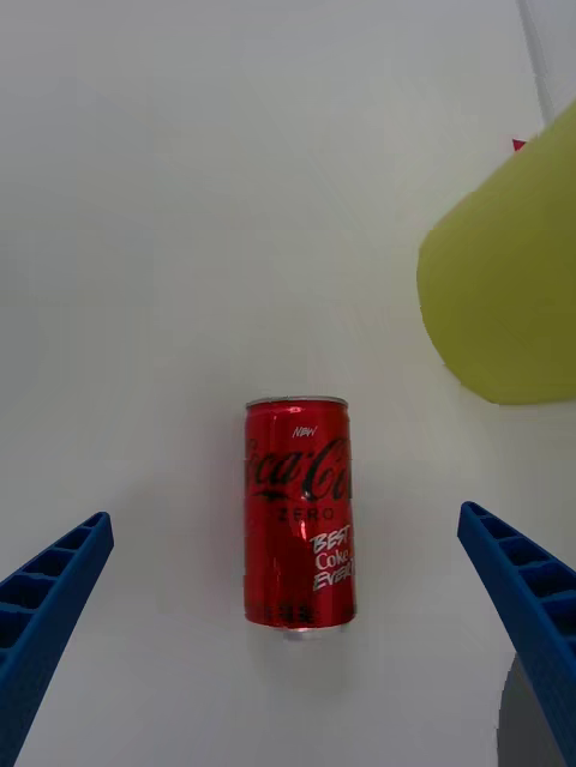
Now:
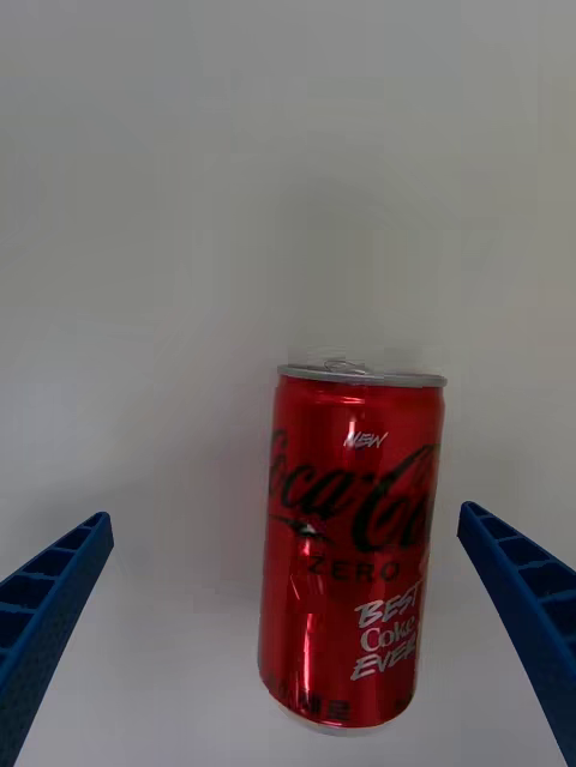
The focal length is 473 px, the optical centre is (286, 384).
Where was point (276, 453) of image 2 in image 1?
[250, 454]
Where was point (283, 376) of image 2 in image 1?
[250, 407]
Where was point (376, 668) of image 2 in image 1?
[327, 582]
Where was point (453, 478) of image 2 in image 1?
[366, 490]
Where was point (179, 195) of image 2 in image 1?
[178, 310]
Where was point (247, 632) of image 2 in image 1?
[233, 610]
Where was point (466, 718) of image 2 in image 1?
[404, 685]
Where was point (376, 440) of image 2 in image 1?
[311, 431]
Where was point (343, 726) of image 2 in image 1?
[310, 628]
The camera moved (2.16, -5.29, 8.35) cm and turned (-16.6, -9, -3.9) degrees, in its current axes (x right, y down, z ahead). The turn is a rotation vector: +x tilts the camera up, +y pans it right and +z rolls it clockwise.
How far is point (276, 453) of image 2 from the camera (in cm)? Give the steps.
Same point in image 1: (250, 454)
Lens distortion: small
Corrected for the turn = (250, 454) rotated by (16.6, 9, 3.9) degrees = (325, 316)
Parallax in y = 316 - 453 = -137 px
Pixels from centre = 316 - 384 = -68 px
Depth = (focal length * move down - pixels from centre * move ahead) / parallax = (473 * (-5.29) - (-68) * 8.35) / (-137) = (-2502.17 - (-567.8)) / (-137) = -1934.37 / (-137) = 14.1 cm
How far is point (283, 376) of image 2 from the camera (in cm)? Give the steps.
Same point in image 1: (250, 407)
Lens distortion: small
Corrected for the turn = (250, 407) rotated by (16.6, 9, 3.9) degrees = (328, 267)
Parallax in y = 267 - 376 = -109 px
Pixels from centre = 267 - 384 = -117 px
Depth = (focal length * move down - pixels from centre * move ahead) / parallax = (473 * (-5.29) - (-117) * 8.35) / (-109) = (-2502.17 - (-976.95)) / (-109) = -1525.22 / (-109) = 14.0 cm
